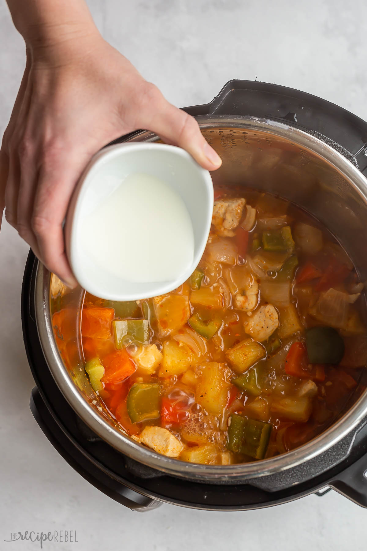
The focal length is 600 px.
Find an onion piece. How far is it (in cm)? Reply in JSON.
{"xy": [331, 308], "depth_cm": 44.0}
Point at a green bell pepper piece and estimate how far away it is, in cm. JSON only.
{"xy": [248, 436], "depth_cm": 41.7}
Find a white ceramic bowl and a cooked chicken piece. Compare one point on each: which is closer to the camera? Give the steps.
White ceramic bowl: at (108, 181), depth ~ 32.8 cm
Cooked chicken piece: at (161, 441), depth ~ 40.7 cm
Comparison: 32.8 < 40.7
Closer: white ceramic bowl
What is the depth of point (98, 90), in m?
0.321
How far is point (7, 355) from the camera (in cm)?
46.0
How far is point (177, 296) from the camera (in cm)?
44.5
